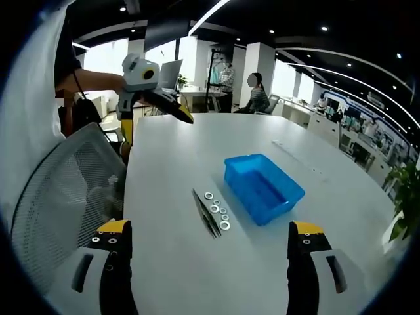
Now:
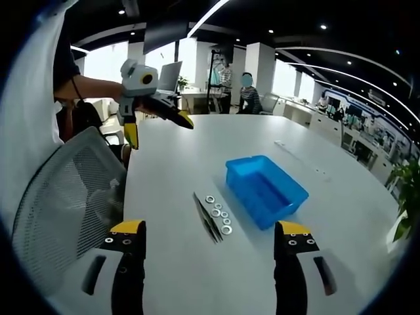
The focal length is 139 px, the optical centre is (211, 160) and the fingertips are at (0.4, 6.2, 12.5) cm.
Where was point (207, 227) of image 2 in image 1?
[206, 222]
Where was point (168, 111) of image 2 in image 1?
[169, 106]
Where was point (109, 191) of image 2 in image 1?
[109, 188]
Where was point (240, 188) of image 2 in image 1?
[238, 186]
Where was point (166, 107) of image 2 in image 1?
[167, 101]
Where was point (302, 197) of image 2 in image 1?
[298, 195]
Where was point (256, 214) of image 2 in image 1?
[253, 210]
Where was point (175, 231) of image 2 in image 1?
[174, 227]
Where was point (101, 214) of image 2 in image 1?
[99, 210]
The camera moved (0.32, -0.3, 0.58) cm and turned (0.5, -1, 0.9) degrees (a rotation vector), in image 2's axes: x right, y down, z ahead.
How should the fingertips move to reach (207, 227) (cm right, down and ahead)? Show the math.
Match in image 1: (206, 222)
Lens distortion: small
Corrected for the turn = (206, 222) rotated by (-0.5, 1, -0.9) degrees = (209, 223)
Disparity in y = 223 - 227 = -4 px, too small to triangulate
Depth ≈ 22.7 cm
Right of the camera ≈ -0.7 cm
Down from the camera ≈ 11.8 cm
Offset = (right, down, depth) - fingertips = (-0.7, 11.8, 22.7) - (0.4, 6.2, 12.5) = (-1.1, 5.6, 10.2) cm
Between the fingers? no
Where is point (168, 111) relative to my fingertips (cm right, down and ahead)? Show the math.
Match in image 1: (169, 106)
Lens distortion: small
Corrected for the turn = (169, 106) rotated by (-0.5, 1, -0.9) degrees = (171, 108)
Disparity in x = 171 - 168 = 3 px, too small to triangulate
Depth ≈ 28.7 cm
Right of the camera ≈ -9.6 cm
Down from the camera ≈ -11.0 cm
Offset = (right, down, depth) - fingertips = (-9.6, -11.0, 28.7) - (0.4, 6.2, 12.5) = (-10.0, -17.2, 16.2) cm
Between the fingers? no
